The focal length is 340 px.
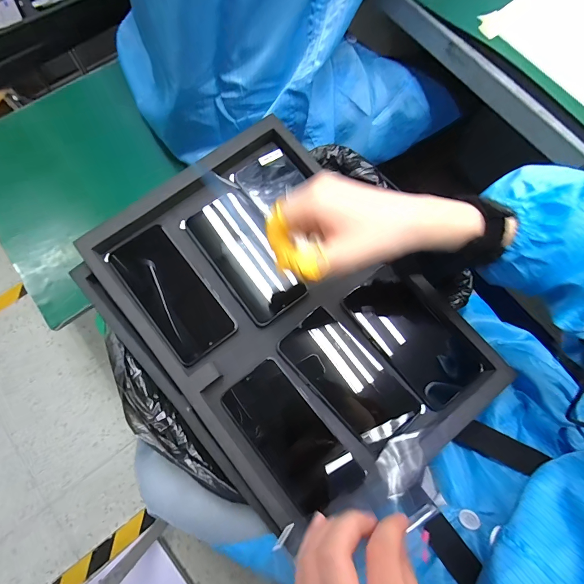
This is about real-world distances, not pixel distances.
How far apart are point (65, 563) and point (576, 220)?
122.5 centimetres

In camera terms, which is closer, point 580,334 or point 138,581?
point 580,334

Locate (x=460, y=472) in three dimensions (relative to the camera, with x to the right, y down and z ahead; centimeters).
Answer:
(19.5, 20.9, 39.8)

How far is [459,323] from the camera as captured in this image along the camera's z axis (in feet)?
1.272

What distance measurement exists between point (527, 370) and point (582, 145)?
0.280 metres

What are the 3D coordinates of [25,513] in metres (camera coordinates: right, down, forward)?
(-0.695, 0.576, 0.895)

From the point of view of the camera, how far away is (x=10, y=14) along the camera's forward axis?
27.17 inches

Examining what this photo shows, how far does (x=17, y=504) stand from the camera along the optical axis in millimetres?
896

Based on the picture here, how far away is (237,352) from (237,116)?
1.116ft

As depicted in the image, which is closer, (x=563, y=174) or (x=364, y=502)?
(x=563, y=174)

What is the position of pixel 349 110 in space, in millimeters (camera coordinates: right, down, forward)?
(91, -286, 543)

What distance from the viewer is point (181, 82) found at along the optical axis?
0.435 m

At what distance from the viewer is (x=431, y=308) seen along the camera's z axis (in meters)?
0.401

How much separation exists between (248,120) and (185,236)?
0.211 m

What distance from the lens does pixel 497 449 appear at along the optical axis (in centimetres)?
38.9

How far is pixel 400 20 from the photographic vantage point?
0.500m

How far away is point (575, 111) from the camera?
416 mm

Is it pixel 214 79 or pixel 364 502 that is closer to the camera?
pixel 364 502

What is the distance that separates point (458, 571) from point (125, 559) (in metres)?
0.593

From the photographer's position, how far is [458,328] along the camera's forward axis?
1.271 feet

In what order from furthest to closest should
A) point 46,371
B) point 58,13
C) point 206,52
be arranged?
1. point 46,371
2. point 58,13
3. point 206,52

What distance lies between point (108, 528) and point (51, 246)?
75.2 centimetres

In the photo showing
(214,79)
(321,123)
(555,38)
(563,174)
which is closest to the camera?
(563,174)
